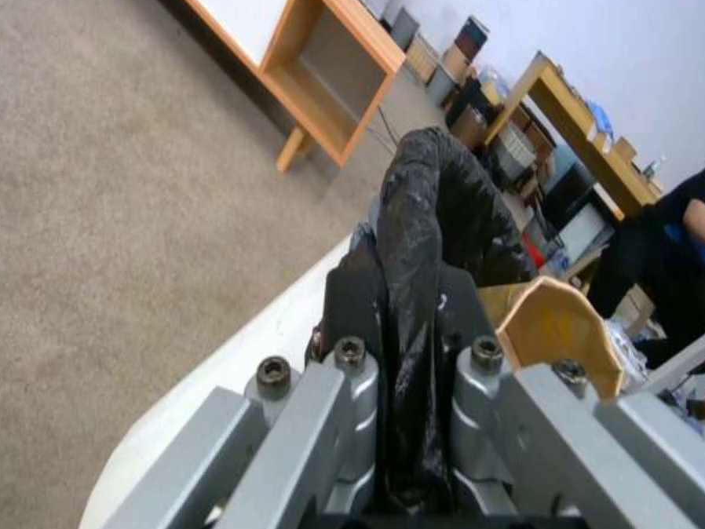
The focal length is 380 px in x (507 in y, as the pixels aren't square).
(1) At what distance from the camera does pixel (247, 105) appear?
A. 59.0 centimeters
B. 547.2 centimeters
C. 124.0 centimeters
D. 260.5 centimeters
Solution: C.
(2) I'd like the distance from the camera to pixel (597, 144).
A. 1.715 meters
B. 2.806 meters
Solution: B.
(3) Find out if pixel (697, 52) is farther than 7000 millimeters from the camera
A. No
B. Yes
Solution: A.
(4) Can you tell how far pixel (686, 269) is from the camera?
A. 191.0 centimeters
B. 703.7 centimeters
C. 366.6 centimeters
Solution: A.
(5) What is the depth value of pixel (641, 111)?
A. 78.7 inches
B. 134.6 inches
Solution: B.
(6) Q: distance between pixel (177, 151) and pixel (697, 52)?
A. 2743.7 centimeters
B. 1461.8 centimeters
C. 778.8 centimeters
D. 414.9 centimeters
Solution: D.
